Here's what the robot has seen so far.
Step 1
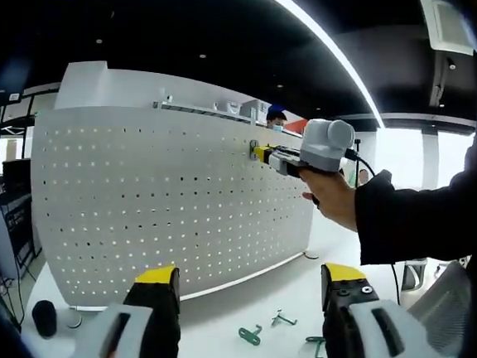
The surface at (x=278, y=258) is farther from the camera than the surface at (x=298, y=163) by 20 cm.
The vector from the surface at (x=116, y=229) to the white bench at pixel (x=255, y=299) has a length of 31 cm.
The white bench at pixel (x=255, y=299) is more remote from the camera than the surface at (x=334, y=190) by 8 cm.
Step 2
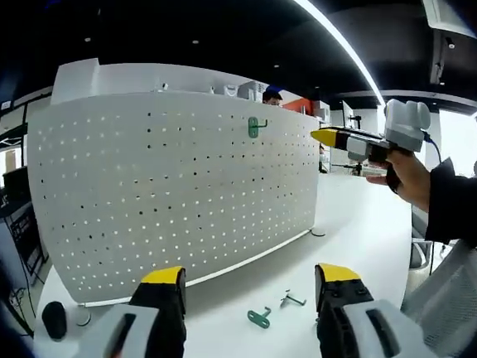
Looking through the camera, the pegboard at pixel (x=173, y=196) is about 28 cm away.
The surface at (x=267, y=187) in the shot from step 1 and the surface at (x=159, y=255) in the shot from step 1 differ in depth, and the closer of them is the surface at (x=159, y=255) in the shot from step 1.
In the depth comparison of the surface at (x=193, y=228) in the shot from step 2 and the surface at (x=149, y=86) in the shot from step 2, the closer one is the surface at (x=193, y=228) in the shot from step 2.
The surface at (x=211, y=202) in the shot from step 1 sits 33 cm from the camera.
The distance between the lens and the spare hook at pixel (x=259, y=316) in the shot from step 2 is 21 cm.
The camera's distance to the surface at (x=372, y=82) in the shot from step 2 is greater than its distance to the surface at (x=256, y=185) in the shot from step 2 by 218 cm.
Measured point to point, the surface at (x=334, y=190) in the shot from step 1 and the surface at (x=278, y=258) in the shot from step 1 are 31 cm apart.
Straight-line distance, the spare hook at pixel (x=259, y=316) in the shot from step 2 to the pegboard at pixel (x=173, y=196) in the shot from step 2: 25 cm.
